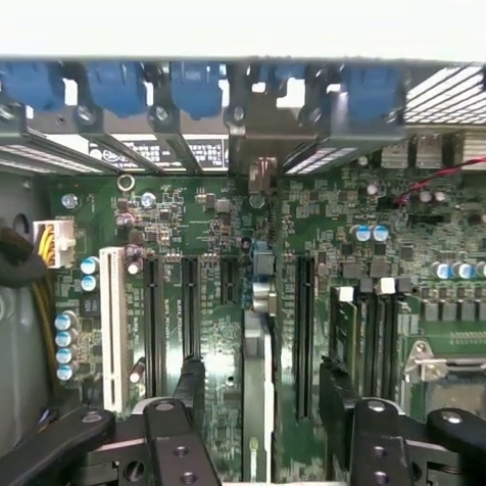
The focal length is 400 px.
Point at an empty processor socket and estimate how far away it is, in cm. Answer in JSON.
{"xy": [466, 369], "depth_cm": 22.5}
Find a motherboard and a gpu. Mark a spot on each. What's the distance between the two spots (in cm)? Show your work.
Motherboard: pixel (212, 303), depth ≈ 22.0 cm
Gpu: pixel (256, 404), depth ≈ 15.2 cm
Offset across the image ≈ 3.6 cm
Depth offset = 22.0 − 15.2 = 6.8 cm
Straight-line distance = √(offset across the image² + depth offset²) = √(3.6² + 6.8²) = 7.7 cm
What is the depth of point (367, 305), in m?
0.219
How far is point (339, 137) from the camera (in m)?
0.109
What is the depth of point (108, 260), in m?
0.204
